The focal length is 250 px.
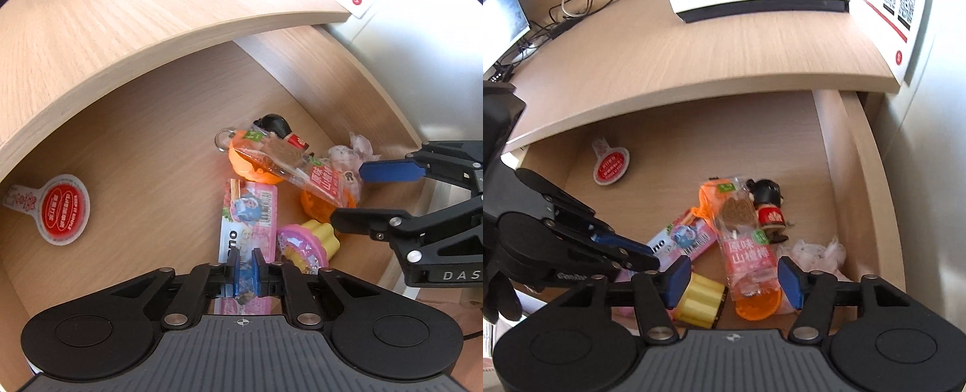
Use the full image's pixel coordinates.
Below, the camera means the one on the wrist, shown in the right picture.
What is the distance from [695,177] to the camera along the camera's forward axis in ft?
0.949

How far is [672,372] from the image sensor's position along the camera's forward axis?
0.043 m

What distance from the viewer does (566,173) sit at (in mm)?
333

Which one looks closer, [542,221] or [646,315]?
[646,315]

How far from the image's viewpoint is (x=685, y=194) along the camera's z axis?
28.2 centimetres

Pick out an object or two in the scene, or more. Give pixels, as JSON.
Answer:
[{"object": "open drawer", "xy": [846, 165]}, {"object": "round red-labelled lid", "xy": [610, 167]}, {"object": "pink packet", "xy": [681, 240]}, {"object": "snack sachet", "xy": [744, 244]}]

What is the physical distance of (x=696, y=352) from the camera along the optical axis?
0.161ft

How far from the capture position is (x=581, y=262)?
14.4 cm

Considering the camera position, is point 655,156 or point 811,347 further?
point 655,156

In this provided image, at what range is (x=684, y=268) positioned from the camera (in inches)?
4.49

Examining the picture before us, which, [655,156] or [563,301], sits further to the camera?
[655,156]

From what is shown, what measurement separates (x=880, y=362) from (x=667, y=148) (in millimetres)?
318

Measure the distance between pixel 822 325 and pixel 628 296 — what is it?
0.219ft

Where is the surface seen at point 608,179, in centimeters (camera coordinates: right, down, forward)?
(-15.5, -2.4, 30.3)

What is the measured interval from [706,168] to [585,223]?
16.1 cm

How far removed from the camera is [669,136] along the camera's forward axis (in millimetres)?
328

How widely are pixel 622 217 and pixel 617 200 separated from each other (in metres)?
0.026

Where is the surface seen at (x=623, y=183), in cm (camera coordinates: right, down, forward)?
(-13.5, -1.8, 30.9)
